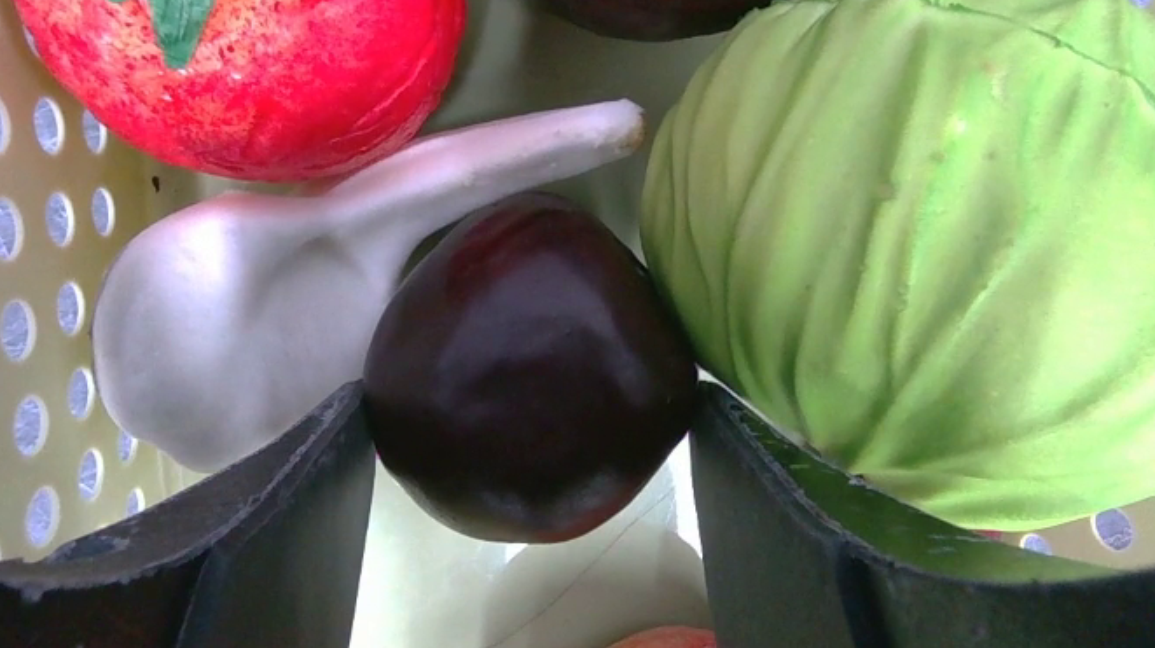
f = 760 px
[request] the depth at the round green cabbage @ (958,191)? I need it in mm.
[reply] 87 mm.
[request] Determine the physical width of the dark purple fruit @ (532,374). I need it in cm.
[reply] 5.6 cm.
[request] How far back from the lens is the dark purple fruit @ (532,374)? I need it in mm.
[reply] 120 mm.
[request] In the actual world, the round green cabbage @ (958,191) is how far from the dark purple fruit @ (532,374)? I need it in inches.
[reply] 2.5 in.
